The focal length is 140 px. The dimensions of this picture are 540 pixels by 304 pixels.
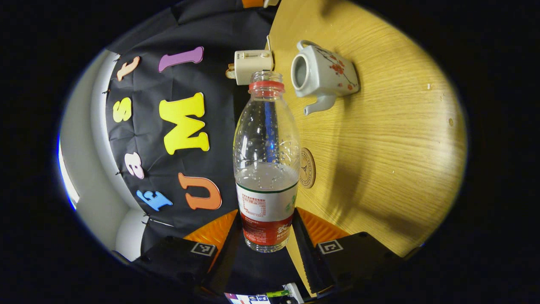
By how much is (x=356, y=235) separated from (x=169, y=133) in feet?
2.75

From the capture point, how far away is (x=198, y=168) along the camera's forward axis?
0.68 m

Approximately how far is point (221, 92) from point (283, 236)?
68.1 centimetres

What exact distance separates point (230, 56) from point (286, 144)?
2.500 ft

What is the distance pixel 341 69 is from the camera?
0.291 ft

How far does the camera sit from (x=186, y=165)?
2.197ft

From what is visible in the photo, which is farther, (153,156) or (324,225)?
(153,156)

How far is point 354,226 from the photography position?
0.405 ft

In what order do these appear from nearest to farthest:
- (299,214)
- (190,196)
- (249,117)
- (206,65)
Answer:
(249,117) < (299,214) < (206,65) < (190,196)

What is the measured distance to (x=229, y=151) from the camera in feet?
2.17

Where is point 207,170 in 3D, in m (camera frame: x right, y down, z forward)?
(-0.344, 0.111, 0.684)

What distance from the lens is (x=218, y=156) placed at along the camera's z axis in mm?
666

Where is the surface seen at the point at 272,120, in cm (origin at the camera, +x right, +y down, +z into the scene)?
(0.2, -2.5, 9.3)

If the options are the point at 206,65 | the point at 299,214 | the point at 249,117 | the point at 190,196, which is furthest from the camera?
the point at 190,196

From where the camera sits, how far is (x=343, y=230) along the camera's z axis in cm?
8.3

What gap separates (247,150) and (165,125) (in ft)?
2.54

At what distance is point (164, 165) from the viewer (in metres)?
0.65

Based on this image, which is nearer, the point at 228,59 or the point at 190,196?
the point at 228,59

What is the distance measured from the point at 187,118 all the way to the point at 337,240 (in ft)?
2.48

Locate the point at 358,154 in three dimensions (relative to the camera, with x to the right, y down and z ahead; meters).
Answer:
(0.100, 0.003, 0.132)

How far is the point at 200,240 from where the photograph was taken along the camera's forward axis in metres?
0.07

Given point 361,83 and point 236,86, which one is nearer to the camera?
point 361,83

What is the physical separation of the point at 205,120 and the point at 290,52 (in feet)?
1.70
